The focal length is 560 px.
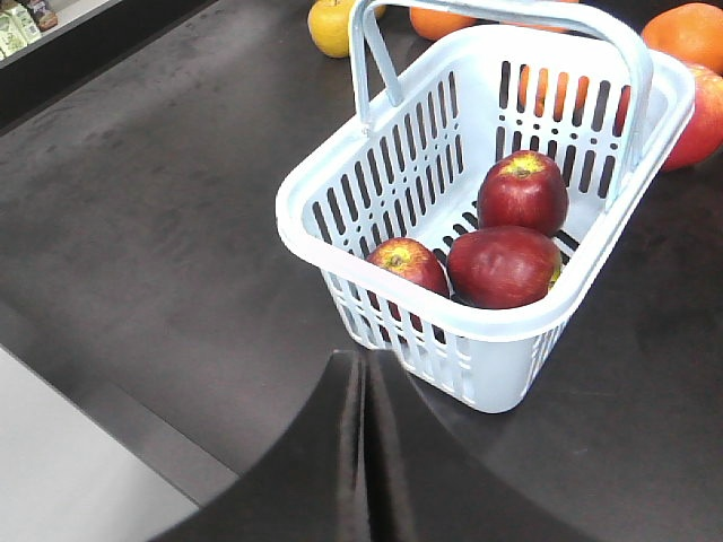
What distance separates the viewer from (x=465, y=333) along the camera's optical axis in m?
0.276

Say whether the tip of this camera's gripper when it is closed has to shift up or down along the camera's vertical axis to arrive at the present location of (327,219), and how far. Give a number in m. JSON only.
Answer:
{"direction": "up", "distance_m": 0.054}

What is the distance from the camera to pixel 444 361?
1.167 ft

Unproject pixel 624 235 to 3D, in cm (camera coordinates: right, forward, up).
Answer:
(22.6, 48.4, 1.6)

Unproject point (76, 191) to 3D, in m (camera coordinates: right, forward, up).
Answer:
(-0.321, 0.638, 0.072)

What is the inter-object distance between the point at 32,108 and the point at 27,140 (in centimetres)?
7.6

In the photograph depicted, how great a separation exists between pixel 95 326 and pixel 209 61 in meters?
0.498

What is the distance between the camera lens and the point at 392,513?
0.210 ft

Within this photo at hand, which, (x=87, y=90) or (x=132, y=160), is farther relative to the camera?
(x=87, y=90)

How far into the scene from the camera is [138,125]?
726 mm

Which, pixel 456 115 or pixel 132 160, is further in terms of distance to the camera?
pixel 132 160

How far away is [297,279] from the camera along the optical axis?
0.511 meters

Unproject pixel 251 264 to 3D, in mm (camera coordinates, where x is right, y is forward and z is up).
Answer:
(-104, 532, -10)

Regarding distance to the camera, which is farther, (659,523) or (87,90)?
(87,90)

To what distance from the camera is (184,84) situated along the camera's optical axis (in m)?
0.801

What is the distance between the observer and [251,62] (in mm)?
826

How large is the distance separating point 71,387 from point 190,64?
1.935ft

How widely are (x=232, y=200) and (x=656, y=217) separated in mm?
414

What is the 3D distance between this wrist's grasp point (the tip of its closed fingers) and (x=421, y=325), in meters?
0.235

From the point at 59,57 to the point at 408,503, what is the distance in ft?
2.932

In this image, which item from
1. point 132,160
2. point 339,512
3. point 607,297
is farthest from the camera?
point 132,160

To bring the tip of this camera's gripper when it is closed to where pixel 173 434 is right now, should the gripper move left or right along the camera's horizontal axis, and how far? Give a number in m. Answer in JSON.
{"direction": "left", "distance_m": 0.119}

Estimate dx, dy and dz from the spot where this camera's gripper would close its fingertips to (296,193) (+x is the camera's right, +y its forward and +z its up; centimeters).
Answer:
(-4.0, 23.1, 6.8)

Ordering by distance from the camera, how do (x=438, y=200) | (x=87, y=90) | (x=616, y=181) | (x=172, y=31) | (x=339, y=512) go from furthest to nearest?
(x=172, y=31)
(x=87, y=90)
(x=438, y=200)
(x=616, y=181)
(x=339, y=512)

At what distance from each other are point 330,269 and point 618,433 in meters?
0.222

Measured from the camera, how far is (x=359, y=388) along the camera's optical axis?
9.8cm

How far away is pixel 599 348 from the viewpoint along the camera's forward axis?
41.3cm
